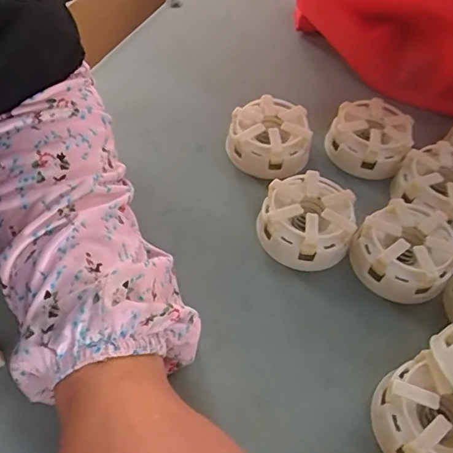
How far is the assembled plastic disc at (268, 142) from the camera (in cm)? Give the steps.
Opposite edges: (225, 139), (312, 139)
Physical size ≈ 6.9 cm
Size in pixels = 312 - 225 = 87 px
Focal length ≈ 480 px
Depth = focal length · physical size / size in pixels = 480 · 6.9 / 87 = 38.1 cm
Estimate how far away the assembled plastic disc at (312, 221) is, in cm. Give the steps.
Opposite edges: (308, 170), (307, 272)
Physical size ≈ 7.2 cm
Size in pixels = √((308 - 307)² + (272 - 170)²) = 102 px
Depth = focal length · physical size / size in pixels = 480 · 7.2 / 102 = 33.9 cm
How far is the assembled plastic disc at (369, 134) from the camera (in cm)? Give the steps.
Opposite edges: (324, 142), (414, 142)
Physical size ≈ 7.5 cm
Size in pixels = 414 - 324 = 90 px
Depth = focal length · physical size / size in pixels = 480 · 7.5 / 90 = 40.0 cm
